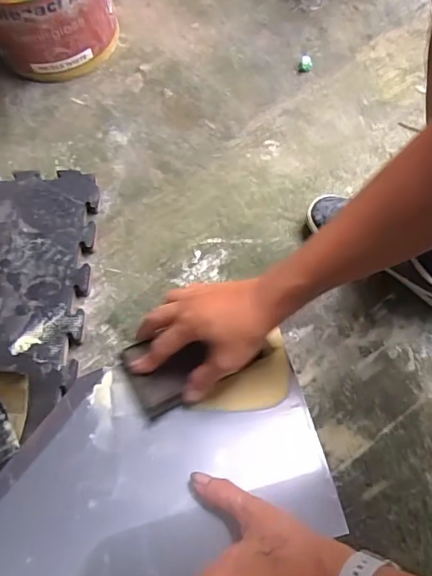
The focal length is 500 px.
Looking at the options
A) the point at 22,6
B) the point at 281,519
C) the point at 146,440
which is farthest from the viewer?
the point at 22,6

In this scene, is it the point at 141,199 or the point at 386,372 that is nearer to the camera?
the point at 386,372

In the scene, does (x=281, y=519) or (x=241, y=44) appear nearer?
(x=281, y=519)

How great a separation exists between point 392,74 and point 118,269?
0.659 meters

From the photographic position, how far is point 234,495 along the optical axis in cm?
42.1

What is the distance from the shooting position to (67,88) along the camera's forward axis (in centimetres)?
101.9

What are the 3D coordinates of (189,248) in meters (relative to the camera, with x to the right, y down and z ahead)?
(-0.043, -0.068, 0.838)

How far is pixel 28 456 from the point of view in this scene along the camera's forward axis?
1.631ft

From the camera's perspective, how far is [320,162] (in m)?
0.878

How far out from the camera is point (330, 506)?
17.31 inches

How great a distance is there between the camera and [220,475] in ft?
1.487

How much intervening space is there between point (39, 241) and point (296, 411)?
0.560m

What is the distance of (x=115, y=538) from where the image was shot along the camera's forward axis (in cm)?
43.4

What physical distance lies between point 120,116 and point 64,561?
2.600ft

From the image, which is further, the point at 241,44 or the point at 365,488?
the point at 241,44

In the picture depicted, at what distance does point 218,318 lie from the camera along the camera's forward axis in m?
0.445

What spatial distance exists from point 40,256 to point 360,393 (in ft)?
1.812

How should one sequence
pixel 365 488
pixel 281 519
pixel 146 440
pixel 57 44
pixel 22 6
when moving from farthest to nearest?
pixel 57 44 > pixel 22 6 > pixel 365 488 > pixel 146 440 > pixel 281 519

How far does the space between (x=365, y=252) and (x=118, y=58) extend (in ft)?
2.763

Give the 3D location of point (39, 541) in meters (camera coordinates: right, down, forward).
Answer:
(-0.149, 0.214, 0.440)

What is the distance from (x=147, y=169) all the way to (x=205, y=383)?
1.816 ft

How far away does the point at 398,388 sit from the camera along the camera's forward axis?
708 millimetres

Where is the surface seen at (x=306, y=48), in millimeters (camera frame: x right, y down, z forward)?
(189, -500, 1006)
